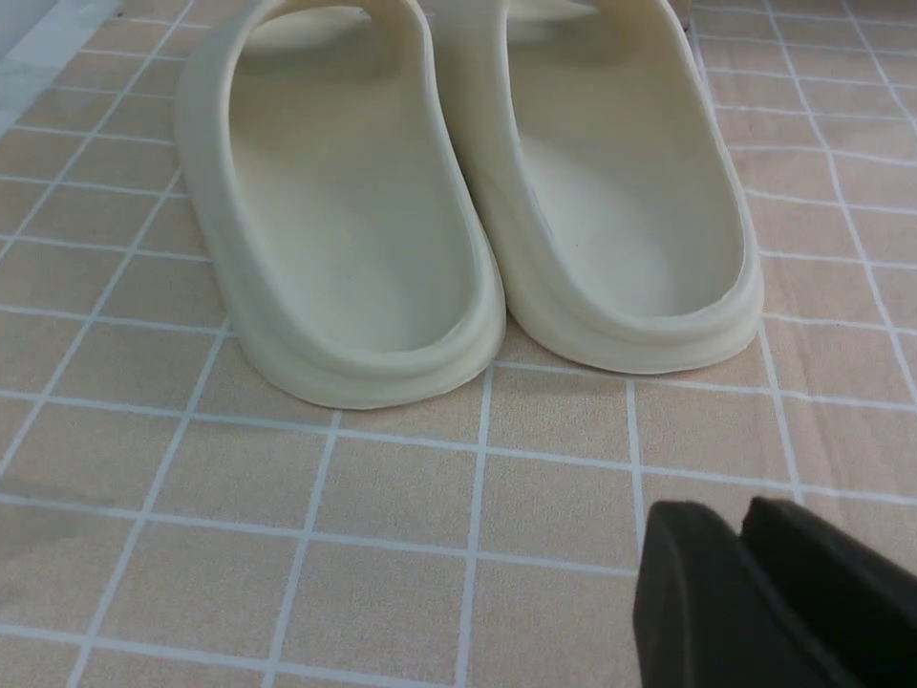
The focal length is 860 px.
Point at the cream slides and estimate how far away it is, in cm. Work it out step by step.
Position in the image: (458, 194)
Opposite edges: (199, 218), (724, 152)
Size in the image = √((724 − 199)² + (218 − 152)²) = 529 px
Actual size ≈ 19.9 cm
Depth = focal length × actual size / size in the image = 860 × 19.9 / 529 = 32.4 cm
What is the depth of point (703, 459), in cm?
27.5
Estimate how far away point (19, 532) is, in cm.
25.3
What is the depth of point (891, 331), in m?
0.319
